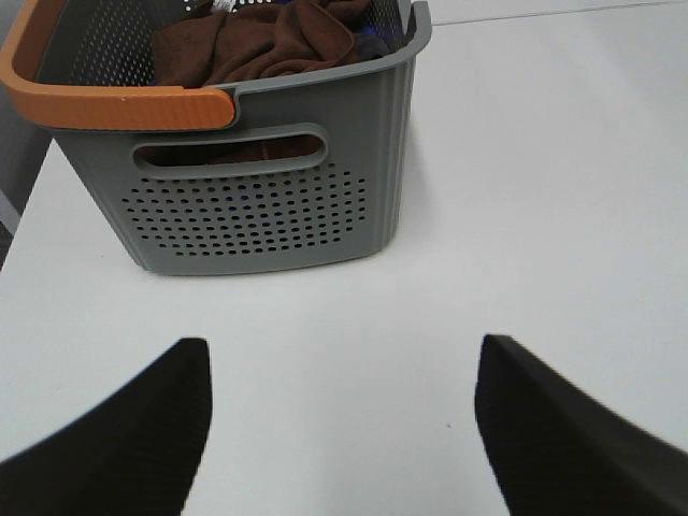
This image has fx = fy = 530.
> The towel at pixel (258, 42) — how much sideways and how much up or down to line up? In millimeters, please.
left: 69 / up: 64
> For a student exercise: find the displacement, in the gripper frame, from the fingertips to the orange handle at pixel (118, 106). In millimeters, please.
left: 122 / up: 33 / forward: 207
> how much distance between gripper fingers and the grey perforated basket at pixel (270, 203)
In millimeters, please. Just the number.
270
